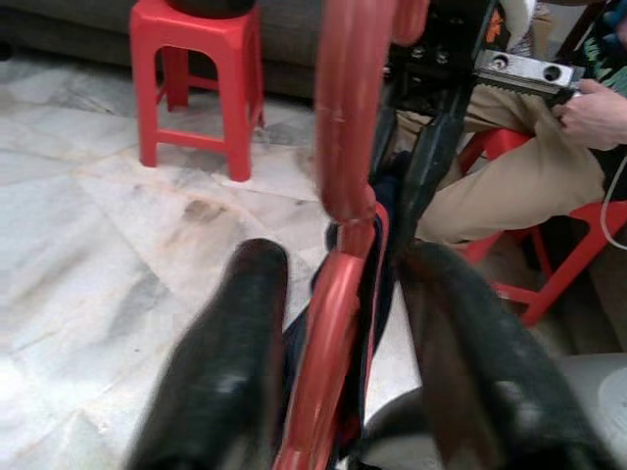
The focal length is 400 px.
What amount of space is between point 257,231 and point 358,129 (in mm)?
1047

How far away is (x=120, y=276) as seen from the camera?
919 millimetres

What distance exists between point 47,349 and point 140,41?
0.723m

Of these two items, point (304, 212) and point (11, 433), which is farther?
point (304, 212)

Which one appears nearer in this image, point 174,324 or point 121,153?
point 174,324

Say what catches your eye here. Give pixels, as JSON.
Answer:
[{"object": "red hanger", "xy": [343, 158]}]

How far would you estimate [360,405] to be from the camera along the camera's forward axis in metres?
0.139

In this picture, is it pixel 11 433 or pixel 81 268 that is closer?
pixel 11 433

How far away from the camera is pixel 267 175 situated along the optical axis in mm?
1266

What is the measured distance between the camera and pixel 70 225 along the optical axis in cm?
96.8

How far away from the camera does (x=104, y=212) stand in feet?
3.327

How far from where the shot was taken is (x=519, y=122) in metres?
0.827

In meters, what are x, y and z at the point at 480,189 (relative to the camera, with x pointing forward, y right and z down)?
(0.732, 0.302, -0.084)

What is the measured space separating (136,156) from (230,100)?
348mm

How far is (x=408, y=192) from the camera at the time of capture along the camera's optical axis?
16.5 cm

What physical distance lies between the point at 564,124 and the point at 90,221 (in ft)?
3.416

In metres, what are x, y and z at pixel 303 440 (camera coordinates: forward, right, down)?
(0.111, -0.004, 0.058)

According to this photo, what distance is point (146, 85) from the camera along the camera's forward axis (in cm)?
100.0
